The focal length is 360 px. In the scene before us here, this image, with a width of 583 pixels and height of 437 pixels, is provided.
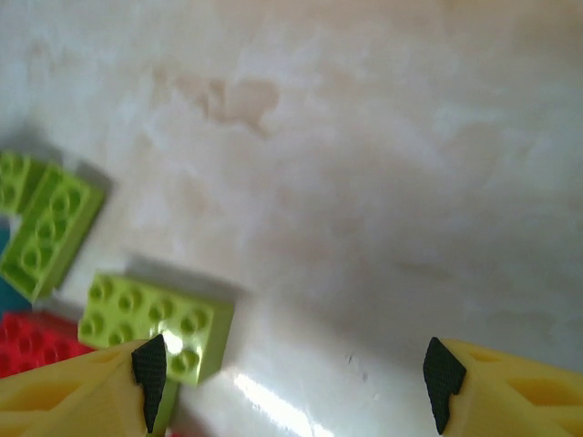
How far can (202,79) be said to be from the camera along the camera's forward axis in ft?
0.598

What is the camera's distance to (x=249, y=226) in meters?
0.165

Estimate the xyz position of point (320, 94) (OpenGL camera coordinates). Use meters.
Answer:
(0.013, 0.059, -0.163)

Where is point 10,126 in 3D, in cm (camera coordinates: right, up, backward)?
(-17.2, 5.9, -21.7)

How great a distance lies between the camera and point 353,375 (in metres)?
0.144

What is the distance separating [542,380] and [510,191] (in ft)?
0.288

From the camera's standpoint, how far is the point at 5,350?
0.171m

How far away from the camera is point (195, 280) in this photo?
0.169 m

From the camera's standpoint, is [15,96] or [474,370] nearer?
[474,370]

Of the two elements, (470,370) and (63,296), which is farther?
(63,296)

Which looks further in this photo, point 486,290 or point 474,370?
point 486,290

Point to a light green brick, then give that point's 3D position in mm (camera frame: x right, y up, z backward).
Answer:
(154,323), at (-58, -43, -152)

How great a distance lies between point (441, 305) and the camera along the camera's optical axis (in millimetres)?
139

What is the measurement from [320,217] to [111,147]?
12.3 centimetres

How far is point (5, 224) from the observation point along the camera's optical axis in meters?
0.207

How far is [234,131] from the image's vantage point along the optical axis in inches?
6.83
